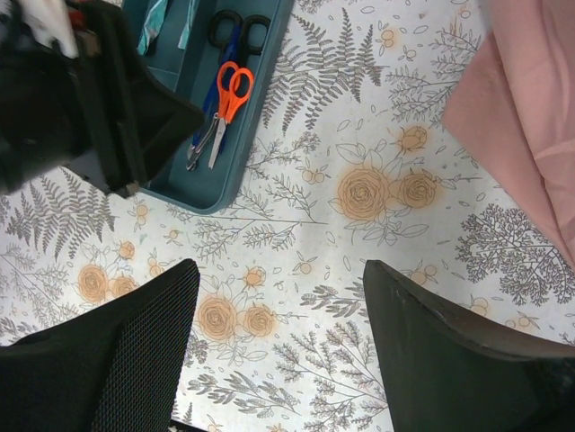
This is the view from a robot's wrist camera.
point-to-point distance the spot at pixel (430, 162)–the spot at pixel (119, 58) (millimetres) = 222
farther from lens, the spot at pixel (265, 369) or the spot at pixel (119, 58) = spot at pixel (265, 369)
farther from viewpoint the spot at pixel (245, 295) vs the spot at pixel (430, 162) = spot at pixel (245, 295)
the spot at pixel (212, 171) distance from lens (millimetres) = 351
the spot at pixel (473, 358) distance from lens (millimetres) = 66
viewer distance to the spot at pixel (23, 301) (millimetres) = 431
